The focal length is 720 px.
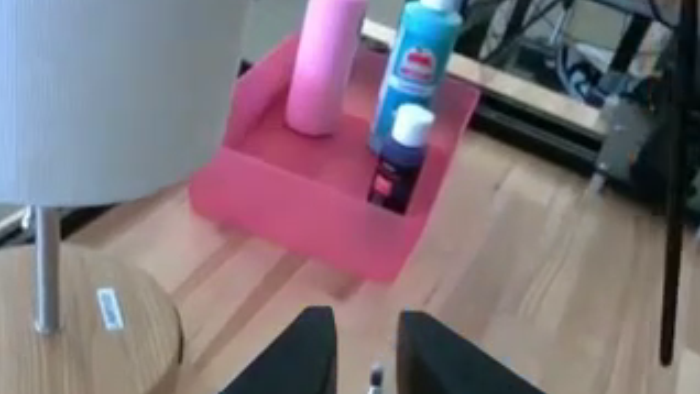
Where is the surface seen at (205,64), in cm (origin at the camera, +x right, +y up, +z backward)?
(-5.2, 4.7, -25.6)

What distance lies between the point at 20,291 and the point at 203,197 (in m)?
0.17

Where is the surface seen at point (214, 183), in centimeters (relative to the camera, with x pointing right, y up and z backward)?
(-10.0, 0.9, -51.6)

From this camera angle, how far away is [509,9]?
113.40 inches

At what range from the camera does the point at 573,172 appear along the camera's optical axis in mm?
741

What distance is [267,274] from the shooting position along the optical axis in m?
0.50

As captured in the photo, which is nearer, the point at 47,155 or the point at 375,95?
the point at 47,155

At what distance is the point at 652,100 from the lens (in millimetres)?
784

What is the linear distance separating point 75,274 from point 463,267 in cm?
29.3

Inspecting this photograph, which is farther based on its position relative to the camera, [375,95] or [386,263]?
[375,95]

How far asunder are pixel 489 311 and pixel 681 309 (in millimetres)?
177

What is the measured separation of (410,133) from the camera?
0.53 metres

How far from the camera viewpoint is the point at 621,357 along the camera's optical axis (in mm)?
518

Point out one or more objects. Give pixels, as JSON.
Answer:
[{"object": "thin dark paintbrush", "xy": [679, 115]}]

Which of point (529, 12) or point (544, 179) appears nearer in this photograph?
point (544, 179)

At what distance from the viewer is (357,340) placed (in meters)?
0.47

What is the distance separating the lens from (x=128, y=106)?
9.26 inches

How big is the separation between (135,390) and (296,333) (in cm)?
28.9
